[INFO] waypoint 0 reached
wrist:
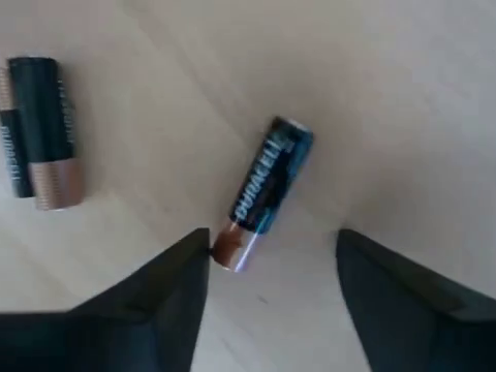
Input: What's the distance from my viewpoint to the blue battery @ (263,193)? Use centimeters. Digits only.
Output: 9.1
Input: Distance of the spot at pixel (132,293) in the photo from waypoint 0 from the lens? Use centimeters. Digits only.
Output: 6.1
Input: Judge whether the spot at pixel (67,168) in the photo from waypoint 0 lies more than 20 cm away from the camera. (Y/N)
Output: N
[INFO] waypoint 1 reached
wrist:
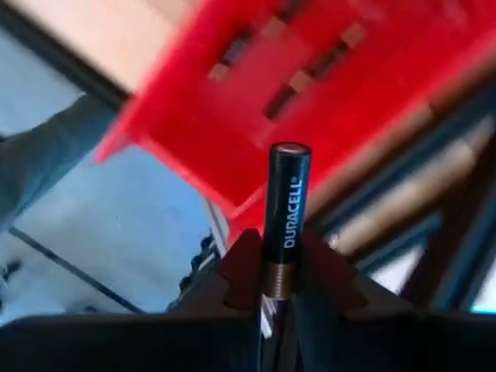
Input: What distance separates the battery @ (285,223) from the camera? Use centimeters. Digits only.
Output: 8.2
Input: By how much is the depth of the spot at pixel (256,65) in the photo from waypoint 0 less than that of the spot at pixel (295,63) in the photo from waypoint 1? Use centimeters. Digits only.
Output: 14.1
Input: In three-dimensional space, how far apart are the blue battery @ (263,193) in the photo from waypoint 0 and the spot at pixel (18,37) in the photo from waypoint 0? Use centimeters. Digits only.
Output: 8.5
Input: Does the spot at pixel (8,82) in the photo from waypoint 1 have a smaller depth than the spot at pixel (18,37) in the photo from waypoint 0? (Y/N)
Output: N
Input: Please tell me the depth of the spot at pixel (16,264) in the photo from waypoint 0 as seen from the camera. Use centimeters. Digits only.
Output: 11.7
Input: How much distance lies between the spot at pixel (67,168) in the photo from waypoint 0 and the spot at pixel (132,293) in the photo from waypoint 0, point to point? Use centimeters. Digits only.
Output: 5.7
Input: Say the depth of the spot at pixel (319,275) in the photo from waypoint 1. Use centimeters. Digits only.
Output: 7.3
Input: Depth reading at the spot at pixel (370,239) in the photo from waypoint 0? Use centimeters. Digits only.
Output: 9.3
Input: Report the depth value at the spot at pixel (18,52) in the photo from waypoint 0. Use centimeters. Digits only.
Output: 9.7
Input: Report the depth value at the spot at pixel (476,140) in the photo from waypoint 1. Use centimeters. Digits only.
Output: 22.2
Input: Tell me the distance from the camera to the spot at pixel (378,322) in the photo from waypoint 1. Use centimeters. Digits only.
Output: 5.0
